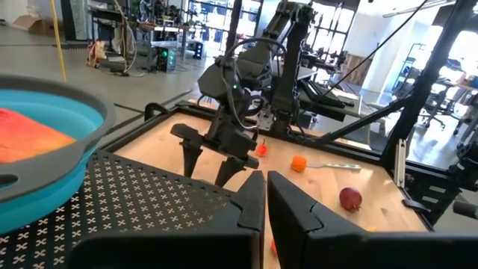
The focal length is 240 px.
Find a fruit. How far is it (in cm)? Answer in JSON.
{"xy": [349, 196], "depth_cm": 52.6}
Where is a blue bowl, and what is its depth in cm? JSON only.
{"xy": [42, 178], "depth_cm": 13.5}
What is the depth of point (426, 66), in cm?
66.3
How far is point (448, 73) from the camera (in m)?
4.296
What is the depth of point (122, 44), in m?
4.485
